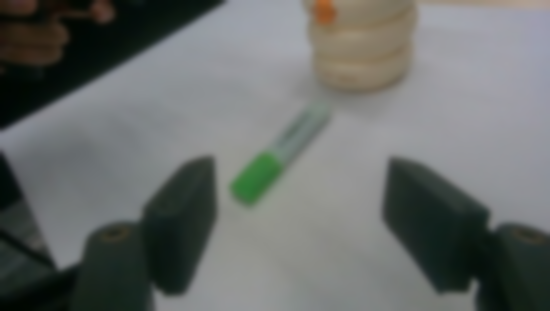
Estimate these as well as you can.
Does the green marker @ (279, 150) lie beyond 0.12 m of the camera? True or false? true
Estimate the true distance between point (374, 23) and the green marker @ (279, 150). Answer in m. Best guess: 0.131 m.
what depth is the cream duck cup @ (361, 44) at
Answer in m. Depth: 0.241 m.
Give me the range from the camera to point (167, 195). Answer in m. It's 0.074 m away.
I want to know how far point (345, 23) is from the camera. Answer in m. 0.232 m from the camera.
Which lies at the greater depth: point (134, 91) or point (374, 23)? That would be point (134, 91).
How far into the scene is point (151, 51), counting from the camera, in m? It's roughly 0.488 m from the lens.
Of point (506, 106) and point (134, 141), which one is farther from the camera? That would be point (134, 141).
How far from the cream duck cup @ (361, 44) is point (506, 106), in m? The distance is about 0.127 m.
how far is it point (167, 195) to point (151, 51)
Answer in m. Just about 0.493 m.
